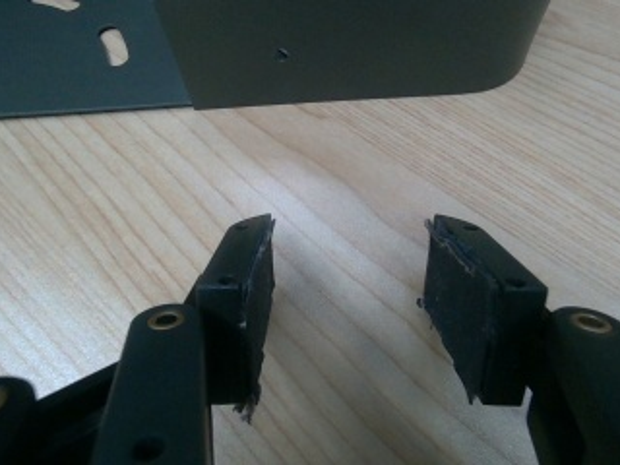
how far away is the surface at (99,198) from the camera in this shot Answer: 13.0 cm
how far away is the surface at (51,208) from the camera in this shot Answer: 12.9 cm
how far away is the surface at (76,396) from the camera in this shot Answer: 6.2 cm
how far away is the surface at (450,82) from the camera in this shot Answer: 13.9 cm
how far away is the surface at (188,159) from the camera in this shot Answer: 13.5 cm
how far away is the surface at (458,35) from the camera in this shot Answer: 12.4 cm
